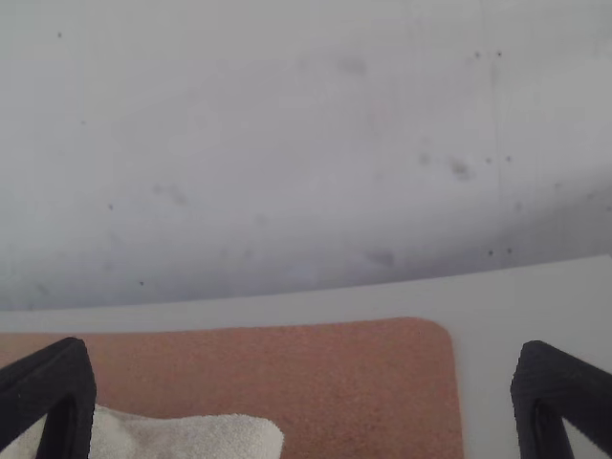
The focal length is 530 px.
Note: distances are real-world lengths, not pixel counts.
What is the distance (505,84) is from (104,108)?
0.613 meters

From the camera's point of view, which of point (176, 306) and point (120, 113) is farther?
point (120, 113)

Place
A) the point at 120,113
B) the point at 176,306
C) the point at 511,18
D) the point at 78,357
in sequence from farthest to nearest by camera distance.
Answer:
1. the point at 120,113
2. the point at 511,18
3. the point at 176,306
4. the point at 78,357

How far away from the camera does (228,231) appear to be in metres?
0.842

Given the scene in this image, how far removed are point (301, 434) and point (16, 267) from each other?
2.656 feet

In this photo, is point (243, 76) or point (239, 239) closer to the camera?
point (243, 76)

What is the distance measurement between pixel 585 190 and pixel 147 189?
28.27 inches

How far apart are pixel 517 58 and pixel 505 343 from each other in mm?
466

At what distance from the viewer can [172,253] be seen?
0.864 m

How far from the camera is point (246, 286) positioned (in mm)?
891

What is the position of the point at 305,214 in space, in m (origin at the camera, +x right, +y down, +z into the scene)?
(-0.012, -0.041, 0.821)

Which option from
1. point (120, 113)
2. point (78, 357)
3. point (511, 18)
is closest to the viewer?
point (78, 357)

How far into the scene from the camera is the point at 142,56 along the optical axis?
27.81 inches

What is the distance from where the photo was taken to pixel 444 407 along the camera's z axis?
35.3 cm

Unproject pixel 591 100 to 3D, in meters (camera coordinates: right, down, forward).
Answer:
(0.438, -0.221, 0.691)

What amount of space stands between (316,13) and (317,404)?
0.528 meters

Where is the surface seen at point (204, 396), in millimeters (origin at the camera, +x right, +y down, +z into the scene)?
(-87, 124, 397)

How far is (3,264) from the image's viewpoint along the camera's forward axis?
90.1 centimetres

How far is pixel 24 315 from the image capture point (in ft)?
1.870

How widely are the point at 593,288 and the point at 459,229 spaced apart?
0.379 m

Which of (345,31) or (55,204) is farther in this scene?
(55,204)

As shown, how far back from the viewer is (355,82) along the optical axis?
719mm

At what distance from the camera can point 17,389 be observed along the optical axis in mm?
68
